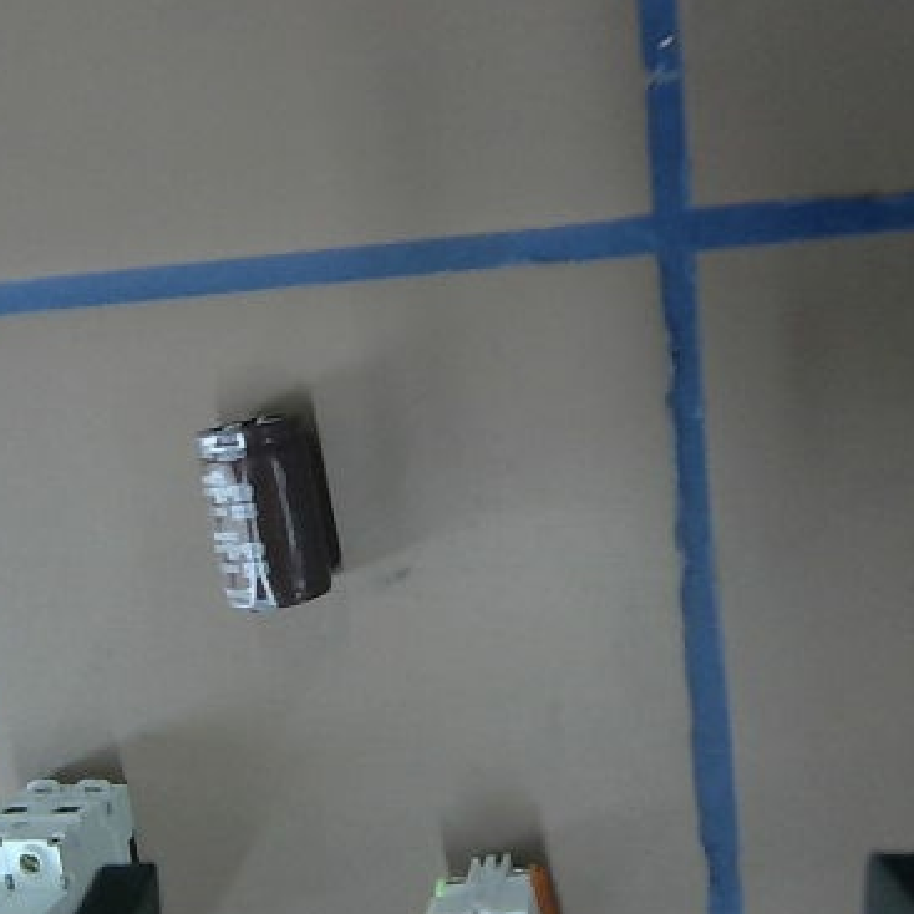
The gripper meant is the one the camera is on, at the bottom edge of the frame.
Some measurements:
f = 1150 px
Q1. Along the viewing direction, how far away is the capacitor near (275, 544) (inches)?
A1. 12 inches

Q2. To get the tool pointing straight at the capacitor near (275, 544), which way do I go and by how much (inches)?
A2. 2 inches to the left, 1 inch up

